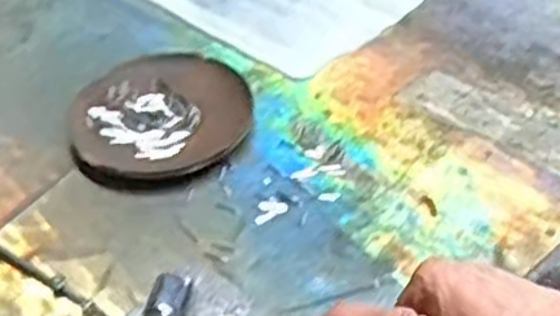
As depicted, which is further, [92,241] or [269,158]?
[269,158]

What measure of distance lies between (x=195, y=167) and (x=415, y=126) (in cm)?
14.0

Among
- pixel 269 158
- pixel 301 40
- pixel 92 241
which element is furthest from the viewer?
pixel 301 40

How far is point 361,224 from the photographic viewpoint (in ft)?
1.56

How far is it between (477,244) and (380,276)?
0.06 meters

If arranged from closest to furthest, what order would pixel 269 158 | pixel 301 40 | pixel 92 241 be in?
pixel 92 241, pixel 269 158, pixel 301 40

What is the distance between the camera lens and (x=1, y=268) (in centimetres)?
45.6

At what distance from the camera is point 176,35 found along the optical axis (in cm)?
62.0

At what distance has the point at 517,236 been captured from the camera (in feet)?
1.52

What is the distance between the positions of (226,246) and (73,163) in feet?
0.37

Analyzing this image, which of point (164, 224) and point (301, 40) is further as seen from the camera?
point (301, 40)

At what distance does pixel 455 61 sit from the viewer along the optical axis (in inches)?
22.99

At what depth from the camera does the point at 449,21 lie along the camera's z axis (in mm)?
622

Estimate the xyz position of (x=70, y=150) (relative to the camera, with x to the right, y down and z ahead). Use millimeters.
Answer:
(-129, -4, 516)

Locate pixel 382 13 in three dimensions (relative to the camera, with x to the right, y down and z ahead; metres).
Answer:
(0.076, -0.108, 0.628)

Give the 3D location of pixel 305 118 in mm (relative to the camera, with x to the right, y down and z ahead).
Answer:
(17, -25, 540)

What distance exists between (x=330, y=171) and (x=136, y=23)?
8.66 inches

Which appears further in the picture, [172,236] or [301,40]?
[301,40]

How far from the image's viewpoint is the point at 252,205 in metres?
0.49

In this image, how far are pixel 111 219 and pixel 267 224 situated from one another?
8.8 cm

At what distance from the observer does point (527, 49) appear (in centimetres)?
59.0

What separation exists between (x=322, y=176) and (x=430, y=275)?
0.717 feet

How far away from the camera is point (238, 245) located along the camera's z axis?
47.0 cm
